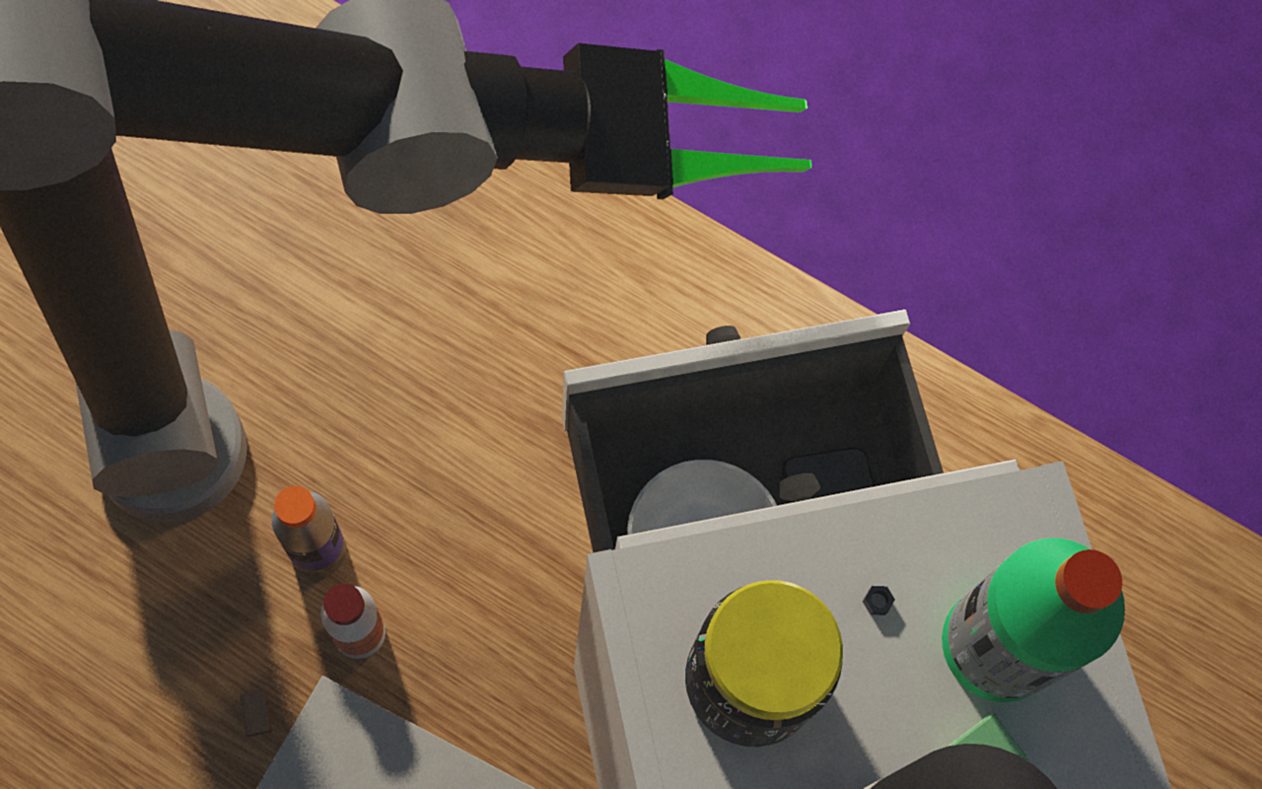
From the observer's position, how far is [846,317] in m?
1.38

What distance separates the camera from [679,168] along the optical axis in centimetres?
102.5

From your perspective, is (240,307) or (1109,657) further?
(240,307)

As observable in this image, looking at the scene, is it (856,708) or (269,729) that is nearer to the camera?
(856,708)

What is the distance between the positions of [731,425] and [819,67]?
126.0cm

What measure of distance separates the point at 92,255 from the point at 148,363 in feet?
0.58

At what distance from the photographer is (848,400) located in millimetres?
1207

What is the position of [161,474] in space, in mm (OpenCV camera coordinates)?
(-374, 64, 1194)

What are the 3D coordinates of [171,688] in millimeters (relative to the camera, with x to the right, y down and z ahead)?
(-377, 241, 1229)

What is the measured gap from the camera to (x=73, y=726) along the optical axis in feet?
3.98

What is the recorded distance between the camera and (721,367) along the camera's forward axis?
1.12m

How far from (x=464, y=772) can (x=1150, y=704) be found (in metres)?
0.58

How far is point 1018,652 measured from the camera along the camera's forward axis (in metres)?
0.79

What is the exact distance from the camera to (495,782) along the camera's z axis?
119.3cm

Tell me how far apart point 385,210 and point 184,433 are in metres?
0.31

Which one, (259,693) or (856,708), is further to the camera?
(259,693)

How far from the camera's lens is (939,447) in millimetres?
1343
